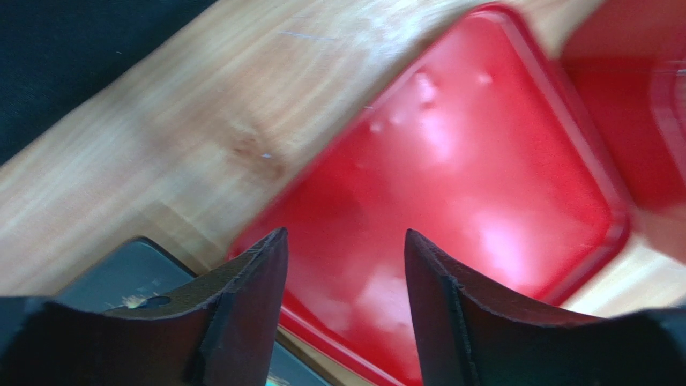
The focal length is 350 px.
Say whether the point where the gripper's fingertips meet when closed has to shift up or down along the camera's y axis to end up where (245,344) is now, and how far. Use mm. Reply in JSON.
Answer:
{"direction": "down", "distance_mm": 19}

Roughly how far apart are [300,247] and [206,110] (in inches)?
3.15

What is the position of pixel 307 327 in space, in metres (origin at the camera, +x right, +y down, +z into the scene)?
(-0.023, 0.076, 0.201)

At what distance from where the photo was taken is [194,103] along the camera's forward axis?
0.14 m

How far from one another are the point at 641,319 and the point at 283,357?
0.18 metres

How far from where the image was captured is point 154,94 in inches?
5.56

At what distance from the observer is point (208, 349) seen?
6.5 centimetres

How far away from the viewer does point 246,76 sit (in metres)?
0.15

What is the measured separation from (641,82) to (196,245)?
0.20 m

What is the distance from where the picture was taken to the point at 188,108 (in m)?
0.15

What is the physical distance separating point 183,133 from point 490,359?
142 mm

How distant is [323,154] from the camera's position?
164mm

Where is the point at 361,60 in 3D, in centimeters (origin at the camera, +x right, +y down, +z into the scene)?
(0.6, -6.0, 15.3)

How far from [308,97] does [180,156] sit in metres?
0.06

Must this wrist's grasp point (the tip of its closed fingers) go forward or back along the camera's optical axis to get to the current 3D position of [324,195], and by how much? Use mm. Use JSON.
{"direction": "forward", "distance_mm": 23}

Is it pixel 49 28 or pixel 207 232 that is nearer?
pixel 49 28

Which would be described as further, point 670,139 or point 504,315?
point 670,139

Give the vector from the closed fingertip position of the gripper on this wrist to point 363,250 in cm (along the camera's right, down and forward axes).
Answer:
(0.9, 1.1, 4.0)

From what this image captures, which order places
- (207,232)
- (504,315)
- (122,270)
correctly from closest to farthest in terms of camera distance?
(504,315), (122,270), (207,232)

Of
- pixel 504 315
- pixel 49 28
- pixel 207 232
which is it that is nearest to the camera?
pixel 504 315

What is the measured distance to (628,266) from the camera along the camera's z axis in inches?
9.54

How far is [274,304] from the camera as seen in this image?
0.12 meters

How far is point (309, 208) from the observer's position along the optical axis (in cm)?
17.3

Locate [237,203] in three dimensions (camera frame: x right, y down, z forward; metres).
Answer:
(-0.053, 0.003, 0.165)

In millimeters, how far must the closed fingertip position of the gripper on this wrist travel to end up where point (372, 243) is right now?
43

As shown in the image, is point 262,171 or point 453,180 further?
point 453,180

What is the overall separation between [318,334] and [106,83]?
162 millimetres
